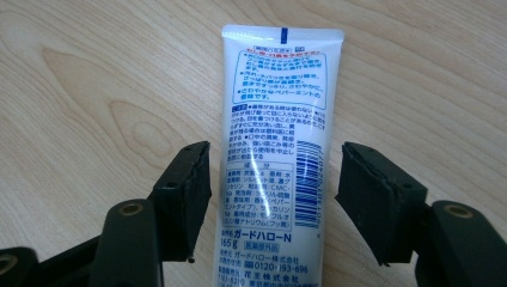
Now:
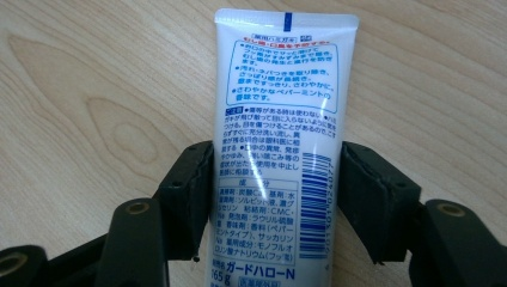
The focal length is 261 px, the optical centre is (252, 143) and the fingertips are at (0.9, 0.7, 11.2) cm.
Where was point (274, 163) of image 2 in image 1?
[273, 149]
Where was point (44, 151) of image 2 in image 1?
[71, 147]
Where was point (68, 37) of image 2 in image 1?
[94, 50]
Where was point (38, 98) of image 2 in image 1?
[67, 102]
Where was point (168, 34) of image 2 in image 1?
[180, 46]
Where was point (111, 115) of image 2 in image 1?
[131, 115]
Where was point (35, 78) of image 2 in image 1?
[64, 84]
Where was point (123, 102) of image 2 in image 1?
[141, 104]
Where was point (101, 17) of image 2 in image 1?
[123, 32]
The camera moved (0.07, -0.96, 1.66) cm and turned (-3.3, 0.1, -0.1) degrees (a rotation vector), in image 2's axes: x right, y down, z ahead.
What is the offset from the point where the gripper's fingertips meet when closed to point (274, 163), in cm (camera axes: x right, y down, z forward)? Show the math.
In image 1: (273, 149)
Lens distortion: small
With the camera's turn undone = (273, 149) rotated by (3.3, -0.1, 0.1) degrees = (273, 134)
Shift in y = 134 − 163 = -29 px
Pixels from centre = 134 − 143 = -9 px
Depth = (focal length × move down − pixels from centre × move ahead) / shift = (261 × (-0.96) − (-9) × 1.66) / (-29) = (-250.56 − (-14.94)) / (-29) = -235.62 / (-29) = 8.1 cm
Right of the camera = (x − centre x) × depth / focal length = (274 − 252) × 8.1 / 261 = 0.7 cm
Down from the camera = (y − centre y) × depth / focal length = (163 − 143) × 8.1 / 261 = 0.6 cm
Offset = (right, down, depth) − fingertips = (0.7, 0.6, 8.1) − (0.9, 0.7, 11.2) = (-0.2, -0.1, -3.1) cm
If I closed now, would that point be between the fingertips? maybe
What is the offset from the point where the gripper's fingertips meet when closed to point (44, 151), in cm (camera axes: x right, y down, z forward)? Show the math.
In image 1: (71, 147)
Lens distortion: small
With the camera's turn undone = (71, 147) rotated by (3.3, -0.1, 0.1) degrees = (70, 132)
Shift in x = 70 − 44 = 26 px
Pixels from centre = 70 − 252 = -182 px
Depth = (focal length × move right − pixels from centre × move ahead) / shift = (261 × 0.07 − (-182) × 1.66) / 26 = (18.27 − (-302.12)) / 26 = 320.39 / 26 = 12.3 cm
Right of the camera = (x − centre x) × depth / focal length = (44 − 252) × 12.3 / 261 = -9.8 cm
Down from the camera = (y − centre y) × depth / focal length = (151 − 143) × 12.3 / 261 = 0.4 cm
Offset = (right, down, depth) − fingertips = (-9.8, 0.4, 12.3) − (0.9, 0.7, 11.2) = (-10.7, -0.3, 1.1) cm
If I closed now, would that point be between the fingertips? no
